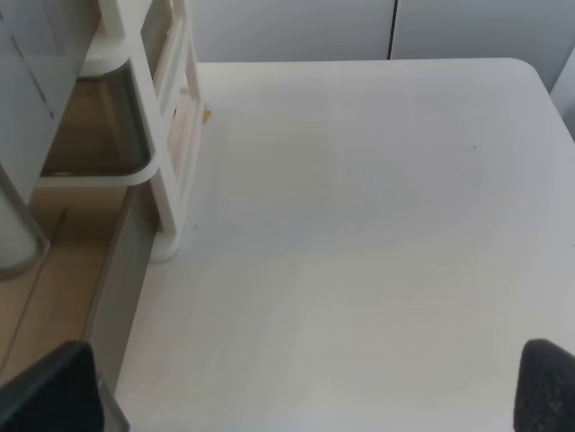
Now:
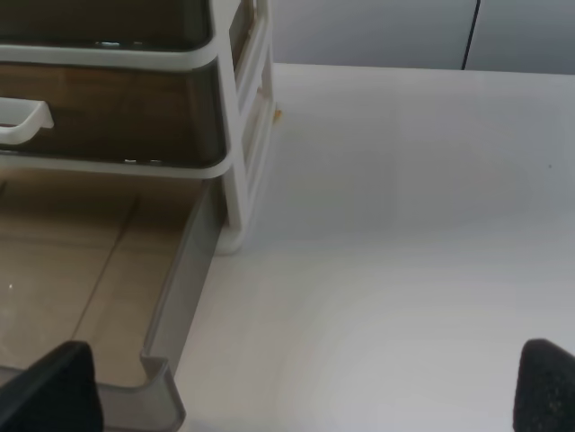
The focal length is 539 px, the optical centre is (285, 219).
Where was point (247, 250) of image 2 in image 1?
[184, 255]
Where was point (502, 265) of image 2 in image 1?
[435, 248]
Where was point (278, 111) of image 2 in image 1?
[207, 111]
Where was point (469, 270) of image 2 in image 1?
[404, 255]
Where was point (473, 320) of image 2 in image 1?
[410, 304]
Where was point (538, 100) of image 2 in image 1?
[459, 85]
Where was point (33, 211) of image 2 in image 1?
out of view
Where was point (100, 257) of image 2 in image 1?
[28, 276]
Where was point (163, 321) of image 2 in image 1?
[96, 336]
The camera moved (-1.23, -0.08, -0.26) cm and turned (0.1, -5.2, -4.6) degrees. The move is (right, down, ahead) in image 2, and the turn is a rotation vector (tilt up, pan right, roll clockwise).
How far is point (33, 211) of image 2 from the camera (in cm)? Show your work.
Same point in image 1: out of view, so can't triangulate
Depth ≈ 48.7 cm
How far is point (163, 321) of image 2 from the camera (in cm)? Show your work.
Same point in image 1: (96, 336)
Lens distortion: small
Corrected for the turn = (96, 336) rotated by (-0.1, 5.2, 4.6) degrees = (141, 321)
Parallax in x = 141 − 163 = -22 px
Pixels from centre = 141 − 285 = -144 px
Depth = (focal length × move right − pixels from centre × move ahead) ÷ parallax = (539 × (-1.23) − (-144) × (-0.26)) ÷ (-22) = (-662.97 − 37.44) ÷ (-22) = -700.41 ÷ (-22) = 31.8 cm
